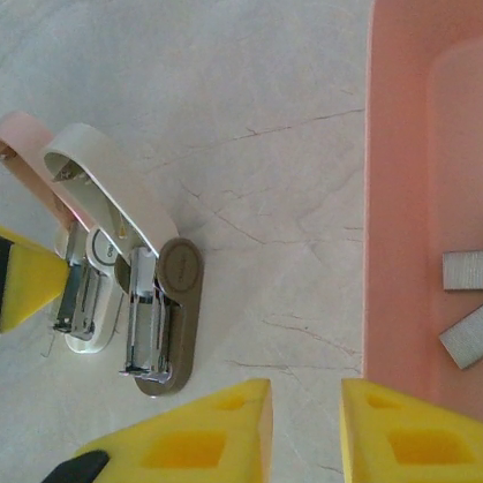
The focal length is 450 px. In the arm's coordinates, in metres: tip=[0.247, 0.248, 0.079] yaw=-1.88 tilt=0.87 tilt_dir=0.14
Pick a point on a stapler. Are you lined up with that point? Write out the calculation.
Stapler: pixel (164, 306)
Where the gripper would land if it went straight down: (395, 390)
Error right in the image ≈ -0.089 m
Error up in the image ≈ 0.032 m
Image right, in the arm's axes = (cos(yaw), sin(yaw)) = (cos(-1.88), sin(-1.88)) = (-0.304, -0.953)
Image up, in the arm's axes = (-sin(yaw), cos(yaw)) = (0.953, -0.304)
Move = error right × image right + error up × image up = -0.089 × (-0.304, -0.953) + 0.032 × (0.953, -0.304) = (0.058, 0.075) m
New position = tip + move = (0.247, 0.248) + (0.058, 0.075) = (0.305, 0.323) m
Length of the move = √(0.058² + 0.075²) = 0.095 m
Lined up (within 0.02 m)? 0.095 ≥ 0.02, so no
